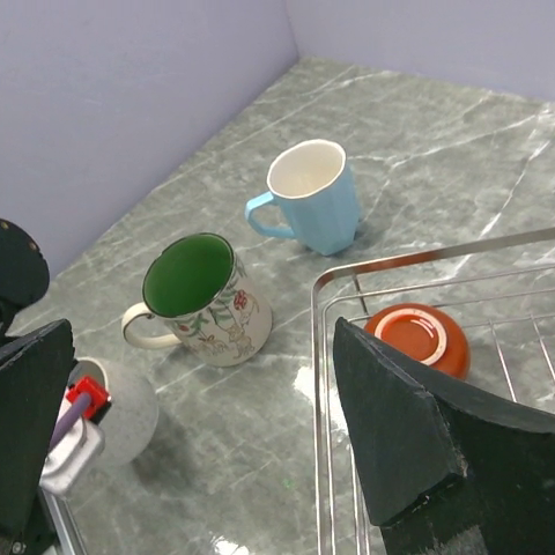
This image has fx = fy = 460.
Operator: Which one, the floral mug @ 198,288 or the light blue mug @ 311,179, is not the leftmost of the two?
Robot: the light blue mug
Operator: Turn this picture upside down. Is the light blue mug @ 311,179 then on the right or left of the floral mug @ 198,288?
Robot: left
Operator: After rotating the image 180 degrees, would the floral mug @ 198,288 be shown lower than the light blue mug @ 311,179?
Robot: no
